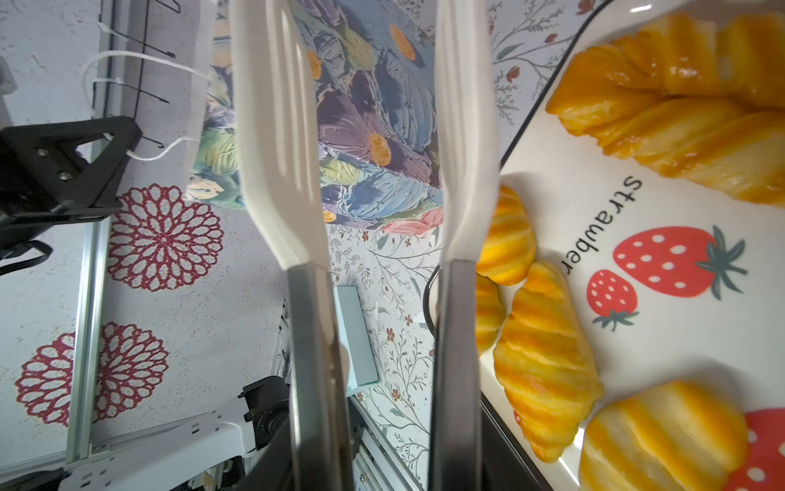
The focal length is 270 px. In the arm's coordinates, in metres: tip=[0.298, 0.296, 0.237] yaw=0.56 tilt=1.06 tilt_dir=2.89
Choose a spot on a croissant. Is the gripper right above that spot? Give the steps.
Croissant: at (543, 356)
Spot straight below the gripper: (574, 344)
Gap right in the picture ≈ -0.017 m
Gap up in the picture ≈ -0.008 m
Picture right, in the arm's axes = (cos(yaw), sin(yaw)) = (cos(0.56), sin(0.56)) = (0.847, 0.531)
Picture up, in the arm's axes = (-sin(yaw), cos(yaw)) = (-0.531, 0.847)
Move = gap right · picture right + gap up · picture up = -0.017 · (0.847, 0.531) + (-0.008) · (-0.531, 0.847) = (-0.010, -0.016) m
Target = tip + move = (0.298, 0.296) + (-0.010, -0.016) = (0.288, 0.280) m
Distance to move = √((-0.010)² + (-0.016)²) = 0.019 m
Lined up (within 0.02 m)? 0.019 < 0.02, so yes
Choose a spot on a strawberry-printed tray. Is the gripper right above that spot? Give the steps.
Strawberry-printed tray: at (666, 254)
Spot straight below the gripper: (574, 344)
Gap right in the picture ≈ 0.057 m
Gap up in the picture ≈ 0.061 m
Picture right, in the arm's axes = (cos(yaw), sin(yaw)) = (cos(0.56), sin(0.56)) = (0.847, 0.531)
Picture up, in the arm's axes = (-sin(yaw), cos(yaw)) = (-0.531, 0.847)
Move = gap right · picture right + gap up · picture up = 0.057 · (0.847, 0.531) + 0.061 · (-0.531, 0.847) = (0.016, 0.082) m
Target = tip + move = (0.298, 0.296) + (0.016, 0.082) = (0.314, 0.378) m
Distance to move = √(0.016² + 0.082²) = 0.084 m
Lined up (within 0.02 m)? 0.084 ≥ 0.02, so no
